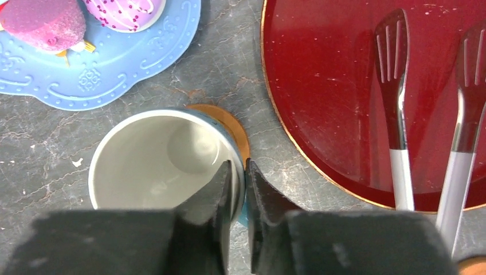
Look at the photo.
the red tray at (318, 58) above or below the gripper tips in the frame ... above
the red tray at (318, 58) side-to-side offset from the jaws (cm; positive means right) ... 7.2
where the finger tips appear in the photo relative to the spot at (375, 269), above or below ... above
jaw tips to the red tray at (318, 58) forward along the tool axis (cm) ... 11.8
